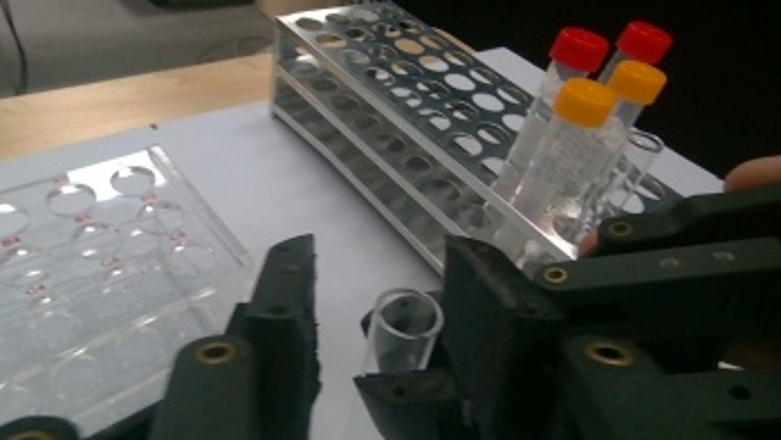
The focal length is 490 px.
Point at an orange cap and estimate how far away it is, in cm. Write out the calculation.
Location: (586, 97)
Endpoints: (562, 91), (606, 113)
Size in pixels = sqrt((606 - 562)^2 + (113 - 91)^2) = 49 px
Physical size ≈ 1.9 cm
Distance from the camera = focal length * physical size / size in pixels = 490 * 1.9 / 49 = 19.0 cm
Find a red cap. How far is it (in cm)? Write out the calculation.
Location: (580, 50)
Endpoints: (558, 39), (603, 59)
Size in pixels = sqrt((603 - 558)^2 + (59 - 39)^2) = 49 px
Physical size ≈ 2.1 cm
Distance from the camera = focal length * physical size / size in pixels = 490 * 2.1 / 49 = 21.0 cm
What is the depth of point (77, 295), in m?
0.16
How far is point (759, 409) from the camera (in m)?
0.07
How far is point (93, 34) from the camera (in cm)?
179.6
